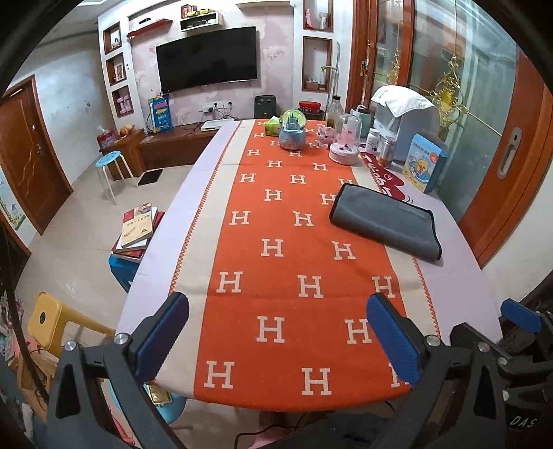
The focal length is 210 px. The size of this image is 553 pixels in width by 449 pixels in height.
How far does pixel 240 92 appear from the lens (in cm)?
195.4

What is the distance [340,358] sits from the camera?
292mm

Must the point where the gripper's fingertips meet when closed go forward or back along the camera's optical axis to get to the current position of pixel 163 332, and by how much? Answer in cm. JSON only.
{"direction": "back", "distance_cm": 5.2}

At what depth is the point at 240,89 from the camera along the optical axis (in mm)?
1931

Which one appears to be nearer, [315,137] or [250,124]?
[315,137]

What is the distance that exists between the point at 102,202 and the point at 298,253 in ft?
8.16

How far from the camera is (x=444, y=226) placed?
497 millimetres

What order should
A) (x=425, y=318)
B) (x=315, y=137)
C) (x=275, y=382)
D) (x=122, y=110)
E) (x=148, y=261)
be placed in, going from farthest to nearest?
(x=122, y=110), (x=315, y=137), (x=148, y=261), (x=425, y=318), (x=275, y=382)

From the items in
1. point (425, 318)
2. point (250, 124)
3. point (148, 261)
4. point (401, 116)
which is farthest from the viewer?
point (250, 124)

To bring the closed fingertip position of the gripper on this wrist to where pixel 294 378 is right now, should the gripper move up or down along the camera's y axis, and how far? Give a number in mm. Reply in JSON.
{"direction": "down", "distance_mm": 190}

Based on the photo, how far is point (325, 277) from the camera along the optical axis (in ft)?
1.31

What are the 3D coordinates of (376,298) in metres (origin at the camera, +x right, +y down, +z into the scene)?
(0.053, 0.035, 0.100)

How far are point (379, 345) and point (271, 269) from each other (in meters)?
0.25

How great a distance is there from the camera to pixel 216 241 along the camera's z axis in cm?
46.3

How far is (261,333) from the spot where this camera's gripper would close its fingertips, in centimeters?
23.7

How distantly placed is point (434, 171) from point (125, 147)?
105.71 inches

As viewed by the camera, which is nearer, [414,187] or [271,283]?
[271,283]

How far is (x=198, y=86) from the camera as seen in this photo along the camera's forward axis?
74.01 inches

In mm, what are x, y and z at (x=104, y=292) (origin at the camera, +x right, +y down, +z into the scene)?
(-1247, 430, 1136)

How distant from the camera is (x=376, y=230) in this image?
45.2 centimetres

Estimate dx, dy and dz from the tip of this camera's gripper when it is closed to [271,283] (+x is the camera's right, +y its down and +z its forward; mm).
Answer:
(-7, 58, 263)

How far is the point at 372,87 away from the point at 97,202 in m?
2.96

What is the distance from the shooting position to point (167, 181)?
6.592ft

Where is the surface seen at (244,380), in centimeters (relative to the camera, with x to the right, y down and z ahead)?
(-4.7, 22.8, 27.1)

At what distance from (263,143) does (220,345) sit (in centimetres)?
74.6

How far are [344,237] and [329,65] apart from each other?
2170 millimetres
